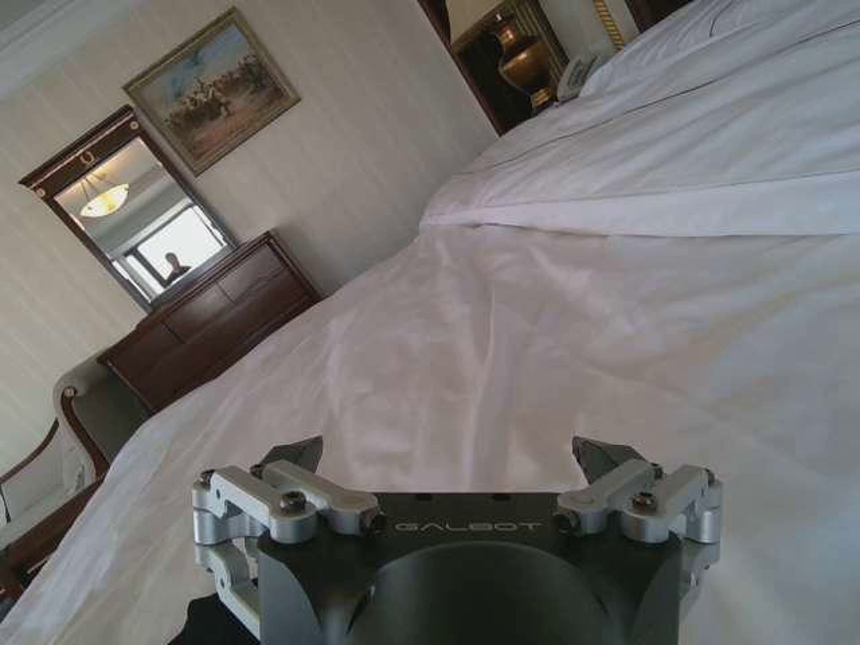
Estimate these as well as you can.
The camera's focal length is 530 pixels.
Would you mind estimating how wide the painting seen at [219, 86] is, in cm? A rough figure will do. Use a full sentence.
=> The width of the painting seen at [219, 86] is 78 cm.
